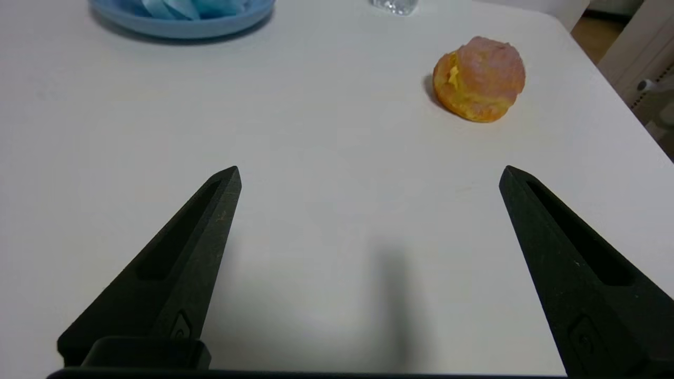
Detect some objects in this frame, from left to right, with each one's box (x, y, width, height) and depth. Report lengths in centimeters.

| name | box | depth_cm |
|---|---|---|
| blue plate | [89, 0, 186, 39] | 33.0 |
| brown bread bun | [433, 36, 93, 86] | 28.9 |

